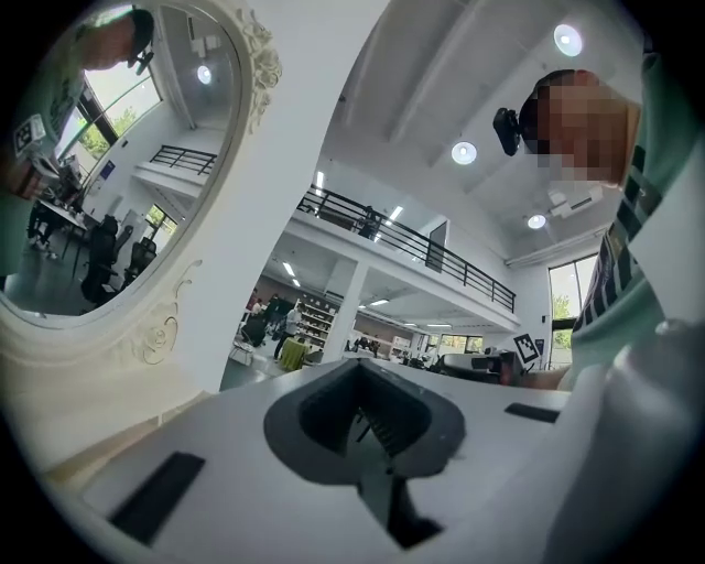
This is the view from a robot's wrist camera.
Measured from the camera, is the spot at (x=478, y=224) farther than the spot at (x=382, y=239)?
Yes.
Measured from the camera, is the spot at (x=456, y=149) farther than the spot at (x=393, y=193)?
No.
Could you estimate how far the spot at (x=294, y=354) is from the camera (m)? Roughly is fine. Digits only.
3.3
dist the spot at (x=478, y=224) to the spot at (x=393, y=193) (m)? Roughly is fine. Digits only.
2.8
